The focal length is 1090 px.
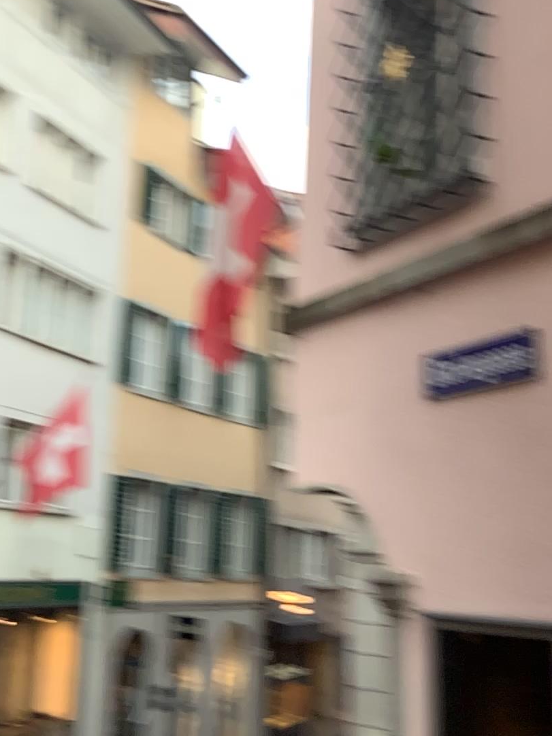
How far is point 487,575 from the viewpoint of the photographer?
4548 millimetres

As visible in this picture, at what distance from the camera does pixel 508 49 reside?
4699 millimetres

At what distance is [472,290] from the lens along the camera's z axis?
483 centimetres

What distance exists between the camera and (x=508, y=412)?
4525mm

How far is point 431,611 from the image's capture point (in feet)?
15.8
